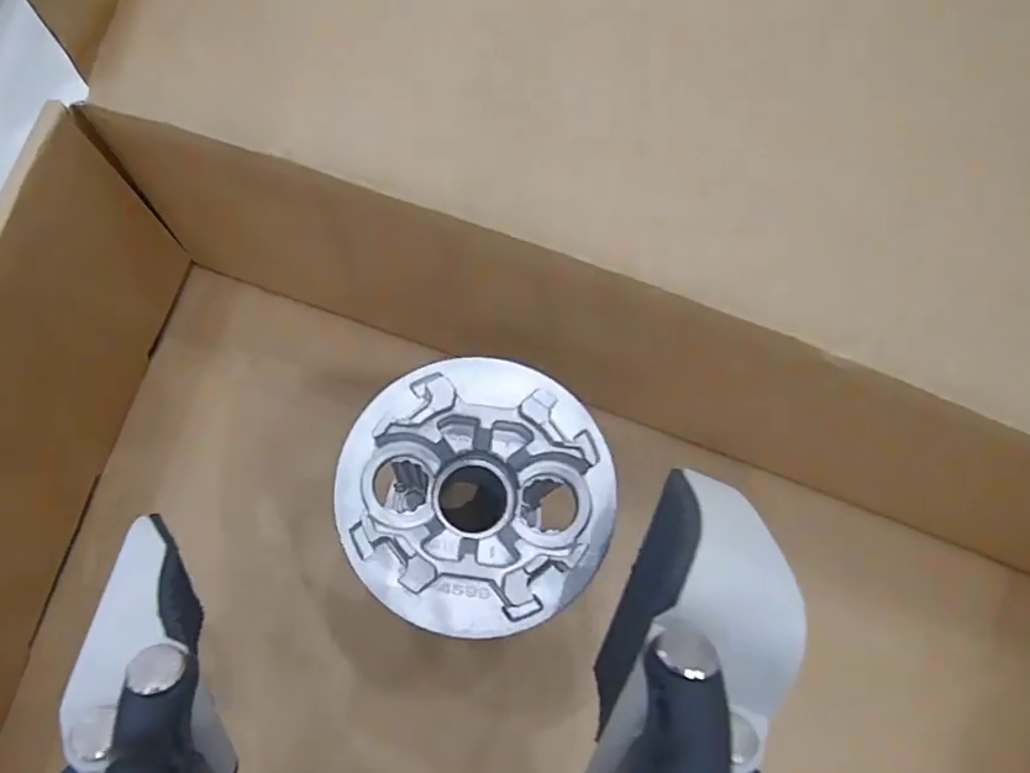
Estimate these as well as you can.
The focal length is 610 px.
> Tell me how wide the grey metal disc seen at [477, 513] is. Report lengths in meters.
0.055 m
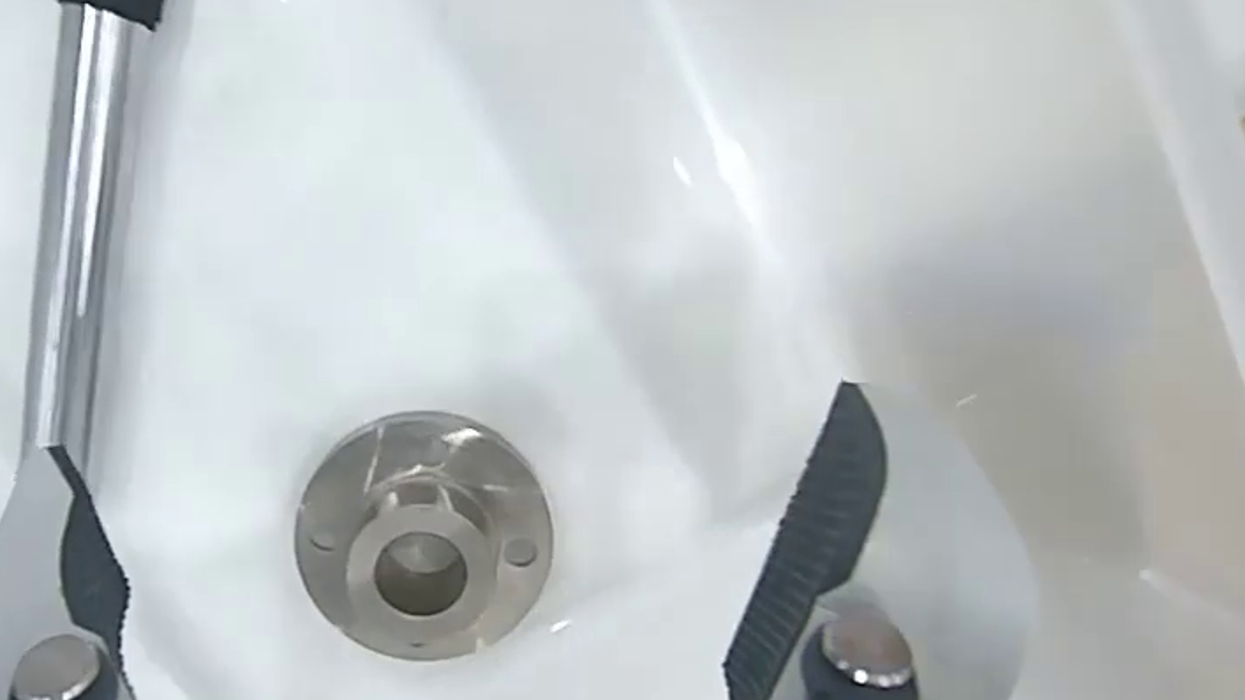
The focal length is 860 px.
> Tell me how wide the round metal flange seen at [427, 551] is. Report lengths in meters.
0.056 m
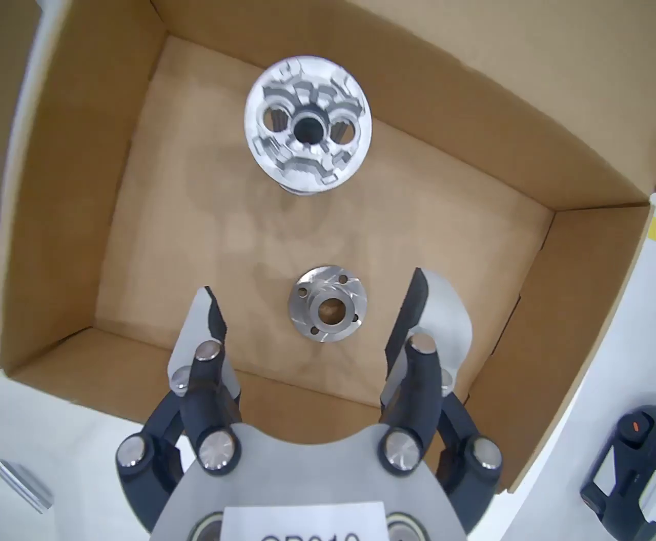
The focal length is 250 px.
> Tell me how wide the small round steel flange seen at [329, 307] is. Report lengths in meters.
0.056 m
